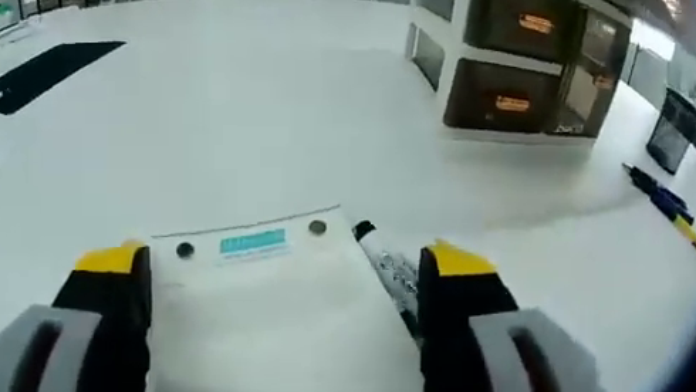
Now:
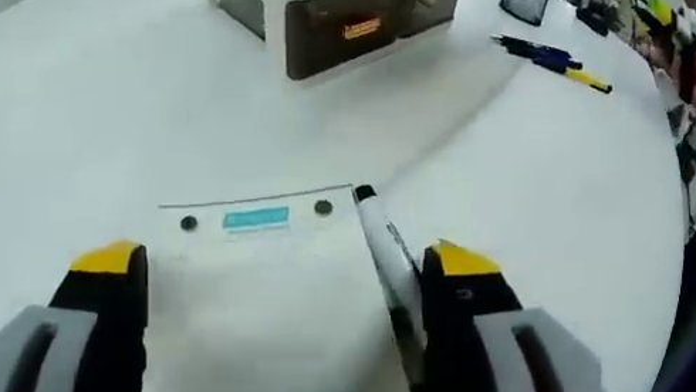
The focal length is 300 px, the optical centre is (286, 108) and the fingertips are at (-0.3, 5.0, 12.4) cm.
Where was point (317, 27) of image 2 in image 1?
[477, 88]
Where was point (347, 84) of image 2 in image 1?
[489, 149]
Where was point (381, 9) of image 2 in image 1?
[532, 94]
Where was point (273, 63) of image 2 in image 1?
[437, 108]
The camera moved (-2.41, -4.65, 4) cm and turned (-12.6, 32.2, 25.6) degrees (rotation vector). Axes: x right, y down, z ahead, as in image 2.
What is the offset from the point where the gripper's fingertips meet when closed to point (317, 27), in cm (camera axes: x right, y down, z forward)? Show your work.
Same point in image 1: (477, 88)
Lens distortion: too large to triangulate
Depth by eye ≈ 18.6 cm
Right of the camera ≈ 2.0 cm
Down from the camera ≈ -5.2 cm
From the fingertips = (right, down, depth) - fingertips = (2.0, -5.2, 18.6) - (-0.3, 5.0, 12.4) = (2.3, -10.2, 6.2) cm
Between the fingers? no
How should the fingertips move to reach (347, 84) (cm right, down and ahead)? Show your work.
Same point in image 1: (489, 149)
Lens distortion: too large to triangulate
Depth by eye ≈ 21.7 cm
Right of the camera = (x - centre x) × depth / focal length = (347 - 286) × 21.7 / 300 = 4.4 cm
Down from the camera = (y - centre y) × depth / focal length = (84 - 108) × 21.7 / 300 = -1.7 cm
From the fingertips = (right, down, depth) - fingertips = (4.4, -1.7, 21.7) - (-0.3, 5.0, 12.4) = (4.7, -6.7, 9.3) cm
Between the fingers? no
